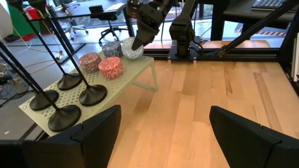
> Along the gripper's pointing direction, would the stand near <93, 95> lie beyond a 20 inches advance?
No.
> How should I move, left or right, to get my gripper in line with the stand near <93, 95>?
Left.
